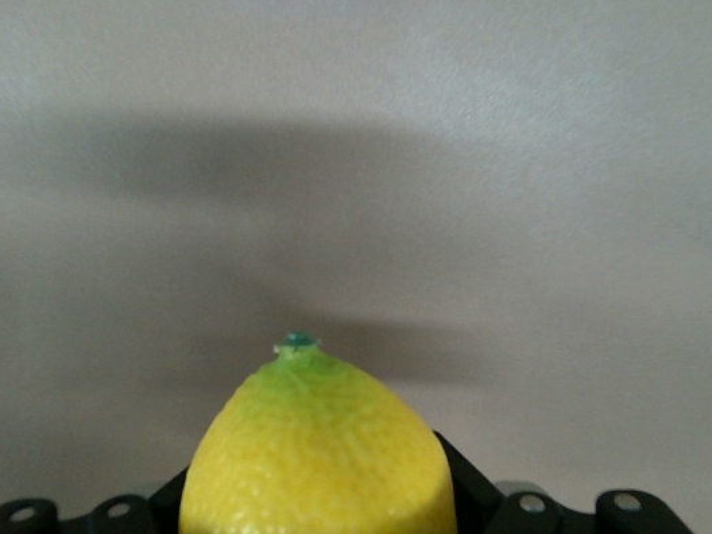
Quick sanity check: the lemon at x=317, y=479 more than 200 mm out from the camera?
No.
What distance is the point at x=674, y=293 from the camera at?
222 mm.
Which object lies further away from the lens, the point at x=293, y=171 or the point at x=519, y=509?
The point at x=293, y=171.
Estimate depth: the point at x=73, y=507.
263 mm.
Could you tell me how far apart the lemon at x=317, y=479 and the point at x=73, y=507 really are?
226 mm.
